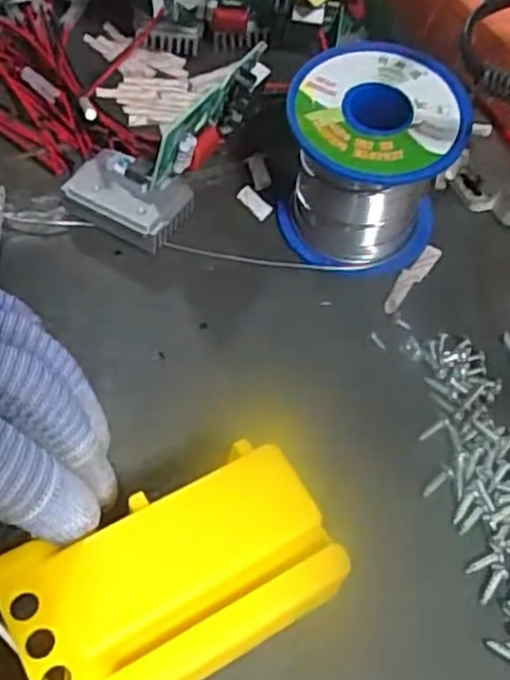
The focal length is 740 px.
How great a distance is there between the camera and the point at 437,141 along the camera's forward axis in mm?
263

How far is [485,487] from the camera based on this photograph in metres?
0.26

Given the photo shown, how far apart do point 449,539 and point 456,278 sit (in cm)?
11.2

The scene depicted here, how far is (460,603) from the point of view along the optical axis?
0.24 metres

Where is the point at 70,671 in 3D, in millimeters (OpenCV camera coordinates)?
(-44, 80, 178)

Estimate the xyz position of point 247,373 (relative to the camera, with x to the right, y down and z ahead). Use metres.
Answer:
(-0.003, 0.012, 0.277)

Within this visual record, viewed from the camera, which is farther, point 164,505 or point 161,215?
point 161,215

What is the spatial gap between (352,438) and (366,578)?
5.0 centimetres

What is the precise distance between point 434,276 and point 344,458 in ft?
0.31

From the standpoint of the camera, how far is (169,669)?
0.18 metres

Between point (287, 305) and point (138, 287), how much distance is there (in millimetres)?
60

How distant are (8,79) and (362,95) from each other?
0.577 ft

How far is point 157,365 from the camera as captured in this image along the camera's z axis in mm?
277

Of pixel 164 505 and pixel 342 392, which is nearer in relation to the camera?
pixel 164 505

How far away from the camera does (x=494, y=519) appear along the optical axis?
253mm

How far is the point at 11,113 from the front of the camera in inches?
13.41

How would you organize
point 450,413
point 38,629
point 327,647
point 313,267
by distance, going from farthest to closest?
point 313,267 > point 450,413 > point 327,647 > point 38,629

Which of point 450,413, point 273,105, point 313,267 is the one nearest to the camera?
point 450,413

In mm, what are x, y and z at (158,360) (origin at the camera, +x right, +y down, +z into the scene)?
(-36, 8, 278)

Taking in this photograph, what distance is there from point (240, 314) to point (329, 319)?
0.04 metres

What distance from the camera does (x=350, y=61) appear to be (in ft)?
0.92

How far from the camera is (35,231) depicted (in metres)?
0.30
